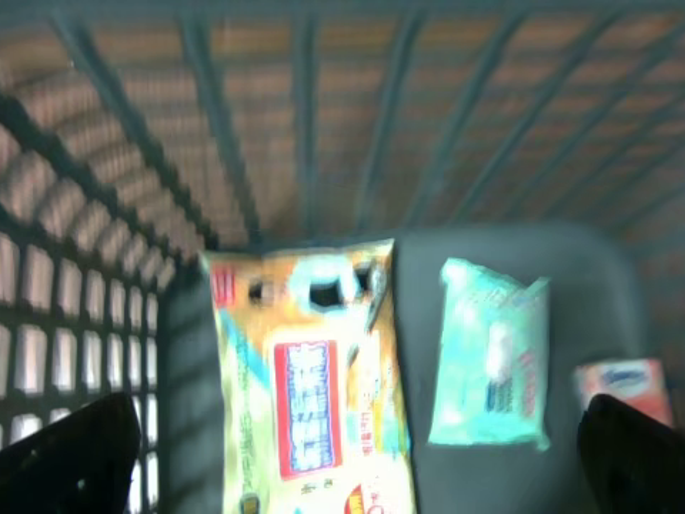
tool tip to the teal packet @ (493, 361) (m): 0.247
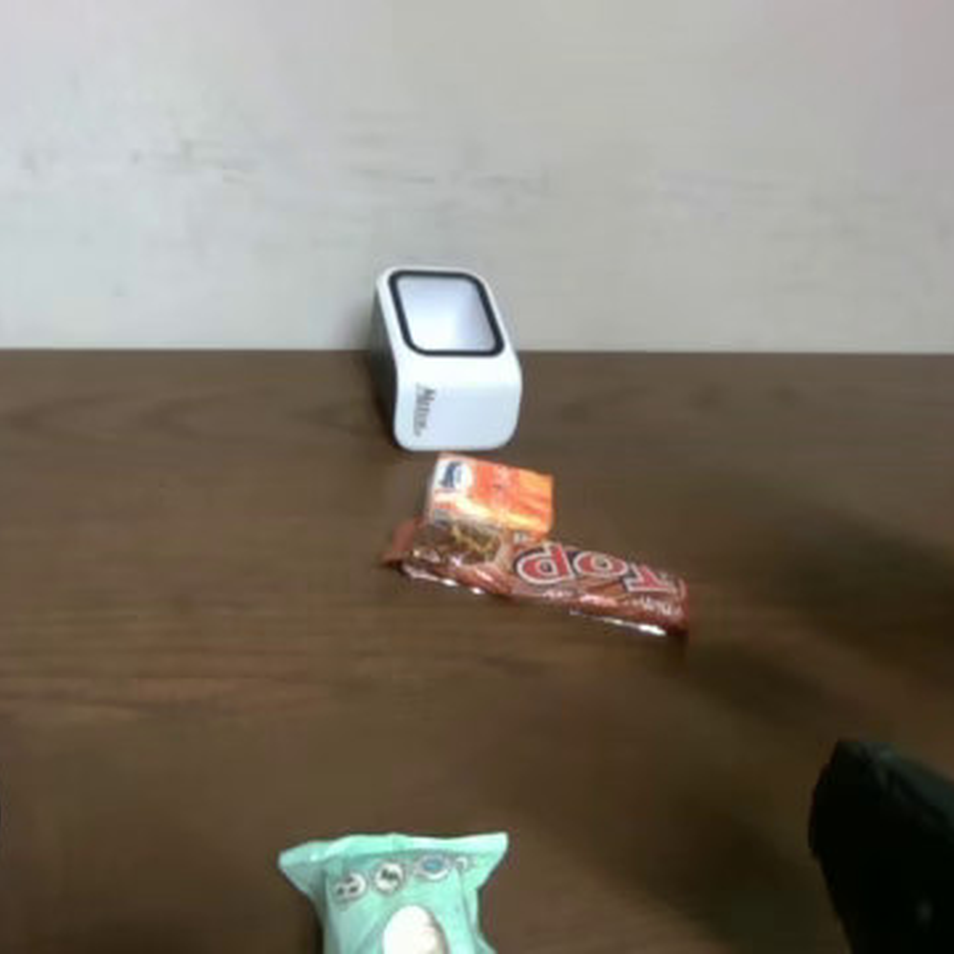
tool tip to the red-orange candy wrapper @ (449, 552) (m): 0.391
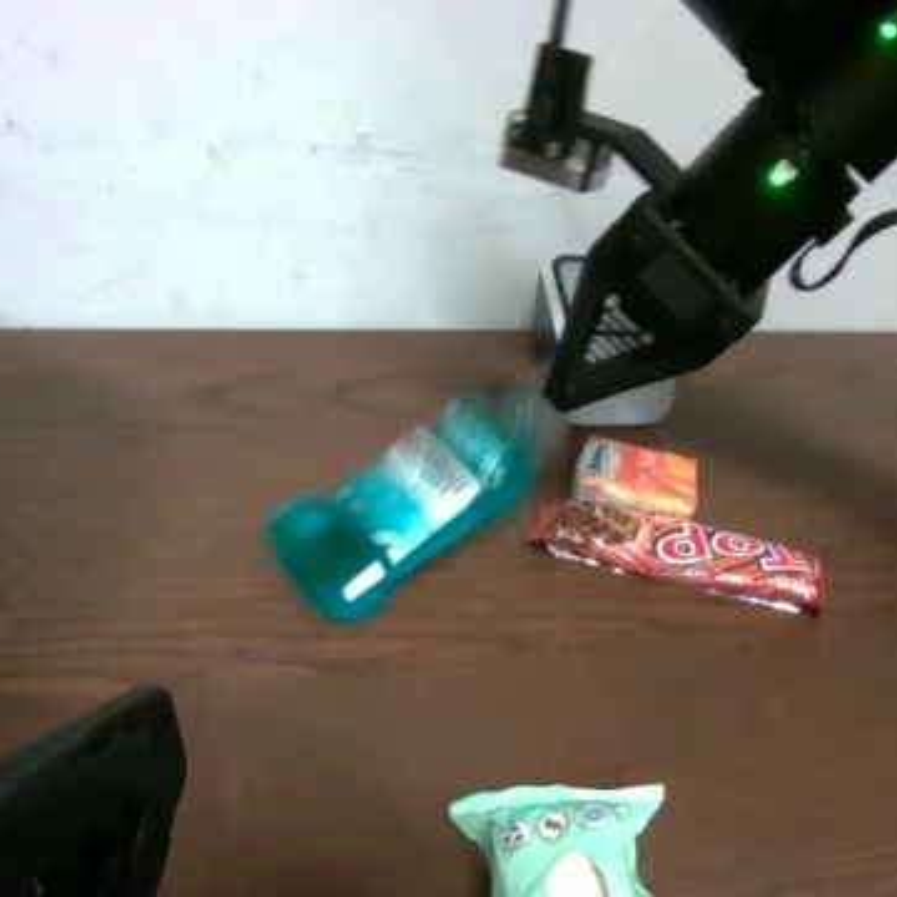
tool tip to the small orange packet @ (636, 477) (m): 0.419
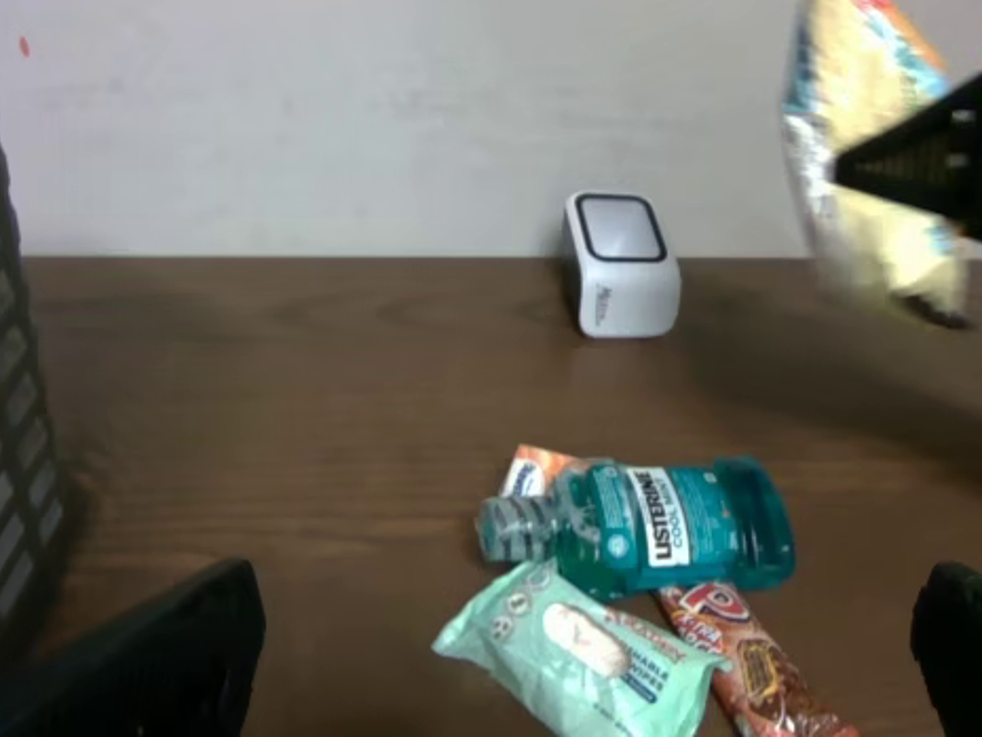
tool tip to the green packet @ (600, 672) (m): 0.240
